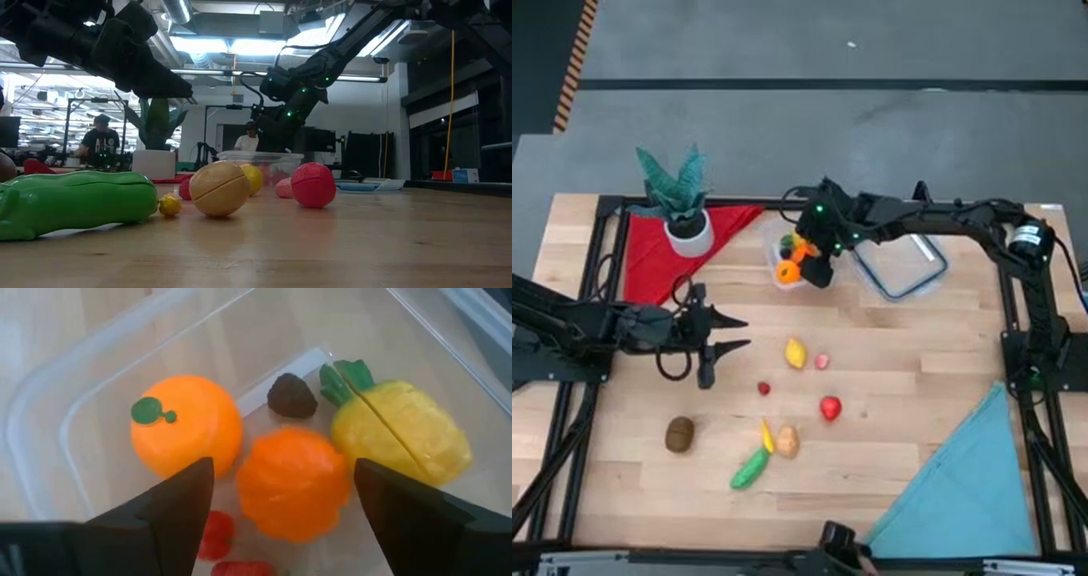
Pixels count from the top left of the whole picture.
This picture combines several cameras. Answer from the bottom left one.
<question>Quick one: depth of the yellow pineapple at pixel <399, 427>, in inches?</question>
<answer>4 in.</answer>
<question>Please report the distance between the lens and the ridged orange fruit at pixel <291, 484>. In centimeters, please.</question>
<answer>11 cm.</answer>
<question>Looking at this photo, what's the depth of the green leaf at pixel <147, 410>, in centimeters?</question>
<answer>11 cm.</answer>
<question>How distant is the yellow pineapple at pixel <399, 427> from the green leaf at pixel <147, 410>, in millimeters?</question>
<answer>106 mm.</answer>
